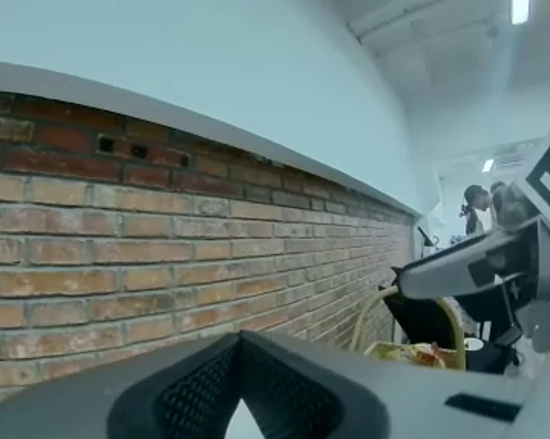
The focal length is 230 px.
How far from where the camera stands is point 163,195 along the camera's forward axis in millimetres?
502

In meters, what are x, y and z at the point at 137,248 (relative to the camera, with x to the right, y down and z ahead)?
(-0.295, 0.064, 0.441)

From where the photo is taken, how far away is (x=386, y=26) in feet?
5.153

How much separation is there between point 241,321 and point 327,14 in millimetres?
1815

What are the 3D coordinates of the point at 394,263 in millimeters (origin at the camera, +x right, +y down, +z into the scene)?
(1060, 386, 1967)

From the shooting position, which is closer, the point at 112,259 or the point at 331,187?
the point at 112,259

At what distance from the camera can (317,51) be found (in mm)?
972

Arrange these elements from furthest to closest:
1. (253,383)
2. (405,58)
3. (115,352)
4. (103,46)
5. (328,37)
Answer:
(405,58)
(328,37)
(115,352)
(103,46)
(253,383)

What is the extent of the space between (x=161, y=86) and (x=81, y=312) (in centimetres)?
47.4

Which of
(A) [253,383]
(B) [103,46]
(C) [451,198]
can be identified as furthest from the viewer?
(C) [451,198]

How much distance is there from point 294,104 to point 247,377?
0.779 m

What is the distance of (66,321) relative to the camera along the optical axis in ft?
1.019

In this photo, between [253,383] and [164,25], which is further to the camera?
[164,25]

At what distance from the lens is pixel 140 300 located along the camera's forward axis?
1.415 ft

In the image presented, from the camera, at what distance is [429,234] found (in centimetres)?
284.1

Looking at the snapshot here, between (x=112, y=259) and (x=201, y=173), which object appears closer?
(x=112, y=259)

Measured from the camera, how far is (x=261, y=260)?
72.6 cm

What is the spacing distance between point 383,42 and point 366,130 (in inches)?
64.23

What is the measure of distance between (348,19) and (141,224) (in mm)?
2133

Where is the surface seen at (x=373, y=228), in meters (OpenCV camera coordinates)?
(0.685, 0.063, 1.592)

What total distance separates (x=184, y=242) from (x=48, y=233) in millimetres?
301

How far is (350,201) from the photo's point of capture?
51.85 inches

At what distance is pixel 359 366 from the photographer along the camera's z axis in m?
0.071
